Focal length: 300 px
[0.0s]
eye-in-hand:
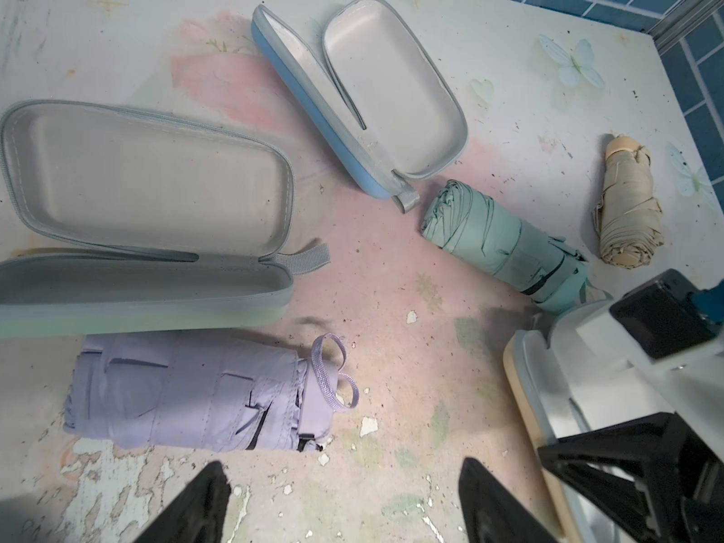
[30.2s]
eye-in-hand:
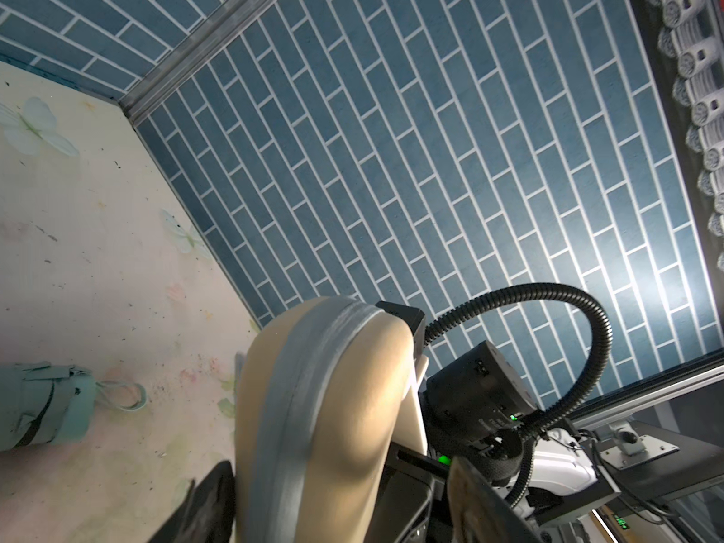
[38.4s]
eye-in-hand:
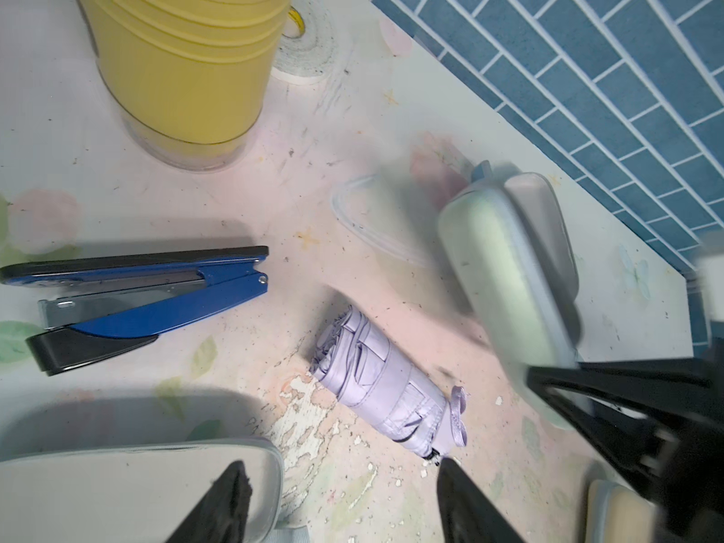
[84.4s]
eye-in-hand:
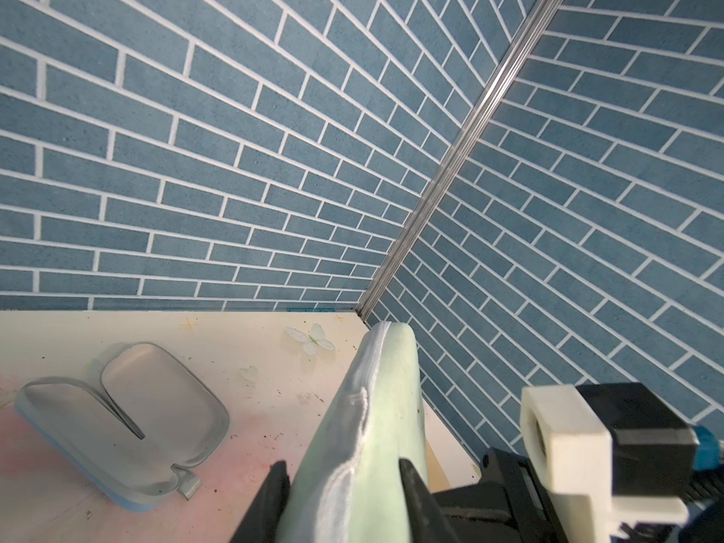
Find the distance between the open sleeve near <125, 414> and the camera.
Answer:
approximately 337 millimeters
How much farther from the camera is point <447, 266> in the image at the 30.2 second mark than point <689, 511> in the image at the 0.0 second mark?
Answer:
501 millimeters
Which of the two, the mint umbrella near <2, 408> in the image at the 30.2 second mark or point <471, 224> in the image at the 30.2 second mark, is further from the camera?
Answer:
point <471, 224> in the image at the 30.2 second mark
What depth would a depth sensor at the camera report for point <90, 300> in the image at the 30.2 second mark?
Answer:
approximately 324 millimeters
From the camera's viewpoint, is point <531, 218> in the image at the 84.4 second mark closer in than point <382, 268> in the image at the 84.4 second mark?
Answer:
yes
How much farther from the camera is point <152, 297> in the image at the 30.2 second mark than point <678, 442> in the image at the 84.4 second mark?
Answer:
303 millimeters
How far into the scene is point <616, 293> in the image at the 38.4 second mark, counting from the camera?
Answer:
approximately 564 millimeters
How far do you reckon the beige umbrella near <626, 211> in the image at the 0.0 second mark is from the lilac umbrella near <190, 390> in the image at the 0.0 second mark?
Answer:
approximately 459 millimeters
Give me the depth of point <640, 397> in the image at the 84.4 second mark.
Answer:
approximately 122 millimeters
